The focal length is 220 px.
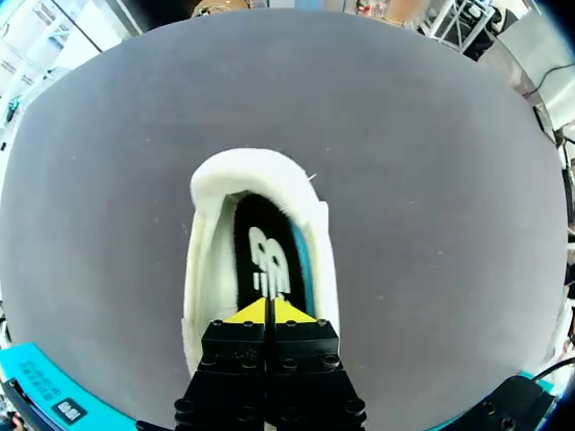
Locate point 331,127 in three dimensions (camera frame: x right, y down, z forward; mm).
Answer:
(43, -85, 199)

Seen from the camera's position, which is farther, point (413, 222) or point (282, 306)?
point (413, 222)

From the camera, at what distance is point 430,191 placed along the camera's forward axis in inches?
7.60

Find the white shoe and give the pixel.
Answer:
[202,274]

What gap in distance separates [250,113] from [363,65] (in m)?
0.154

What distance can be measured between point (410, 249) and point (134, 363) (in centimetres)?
33.3

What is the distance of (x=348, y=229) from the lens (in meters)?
0.189

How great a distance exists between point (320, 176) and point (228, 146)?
0.091m

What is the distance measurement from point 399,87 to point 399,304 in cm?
24.1

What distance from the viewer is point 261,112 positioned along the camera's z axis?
0.201 m

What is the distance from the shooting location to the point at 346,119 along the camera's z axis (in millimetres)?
201

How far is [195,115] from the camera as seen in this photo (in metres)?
0.201

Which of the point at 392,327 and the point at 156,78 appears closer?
the point at 392,327

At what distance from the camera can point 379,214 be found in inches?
7.48

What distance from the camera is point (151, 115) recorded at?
202mm

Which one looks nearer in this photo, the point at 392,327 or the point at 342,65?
the point at 392,327

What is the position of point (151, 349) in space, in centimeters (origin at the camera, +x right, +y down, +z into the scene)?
(-14.5, 14.8, 17.2)

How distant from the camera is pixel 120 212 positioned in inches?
7.44
